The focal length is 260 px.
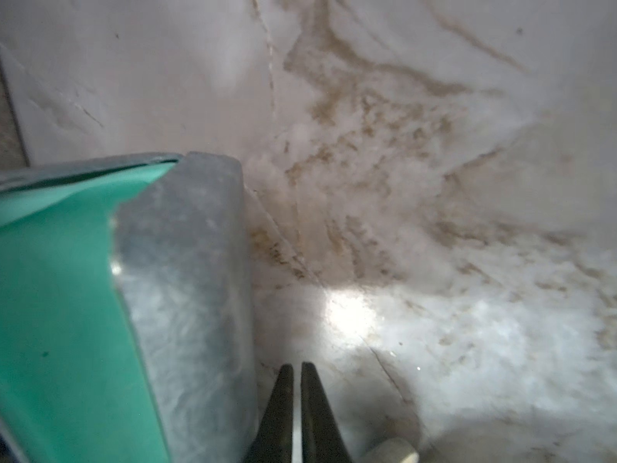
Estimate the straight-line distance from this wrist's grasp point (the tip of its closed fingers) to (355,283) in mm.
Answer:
42

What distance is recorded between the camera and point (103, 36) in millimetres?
107

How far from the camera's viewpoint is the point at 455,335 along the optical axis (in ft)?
0.362

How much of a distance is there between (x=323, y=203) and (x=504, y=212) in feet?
0.208

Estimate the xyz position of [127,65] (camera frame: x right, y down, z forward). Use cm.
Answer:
(-7.7, -6.6, 10.8)

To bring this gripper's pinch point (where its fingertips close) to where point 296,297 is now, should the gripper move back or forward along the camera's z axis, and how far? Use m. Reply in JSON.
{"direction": "forward", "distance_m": 0.028}

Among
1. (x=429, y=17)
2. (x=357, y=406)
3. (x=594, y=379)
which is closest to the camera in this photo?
(x=429, y=17)

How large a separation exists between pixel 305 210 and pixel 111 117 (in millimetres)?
100

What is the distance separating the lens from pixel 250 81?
0.098m

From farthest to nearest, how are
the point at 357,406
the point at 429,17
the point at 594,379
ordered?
the point at 357,406
the point at 594,379
the point at 429,17

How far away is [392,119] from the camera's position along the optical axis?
0.092 metres

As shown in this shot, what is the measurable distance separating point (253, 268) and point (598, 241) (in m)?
0.127

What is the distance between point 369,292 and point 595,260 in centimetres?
7.5

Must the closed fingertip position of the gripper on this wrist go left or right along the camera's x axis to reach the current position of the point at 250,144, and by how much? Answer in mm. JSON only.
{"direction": "left", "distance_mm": 21}

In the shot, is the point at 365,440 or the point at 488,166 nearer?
the point at 488,166

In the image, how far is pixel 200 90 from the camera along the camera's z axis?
0.104 meters

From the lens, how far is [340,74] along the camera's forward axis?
0.091 meters

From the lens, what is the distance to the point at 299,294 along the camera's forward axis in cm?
12.2

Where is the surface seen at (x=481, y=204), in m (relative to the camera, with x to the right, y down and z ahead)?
(0.060, -0.009, 0.093)

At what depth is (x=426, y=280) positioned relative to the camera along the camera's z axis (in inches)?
4.18

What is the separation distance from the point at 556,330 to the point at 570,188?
0.050m

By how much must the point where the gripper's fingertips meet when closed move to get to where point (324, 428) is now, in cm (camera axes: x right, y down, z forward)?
(0.7, -0.4, -2.9)

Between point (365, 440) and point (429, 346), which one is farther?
point (365, 440)

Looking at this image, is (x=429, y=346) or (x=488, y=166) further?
(x=429, y=346)

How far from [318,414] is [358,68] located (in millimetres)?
101

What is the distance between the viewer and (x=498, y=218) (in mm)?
93

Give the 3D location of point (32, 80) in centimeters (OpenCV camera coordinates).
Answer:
(-13.5, -6.9, 12.1)
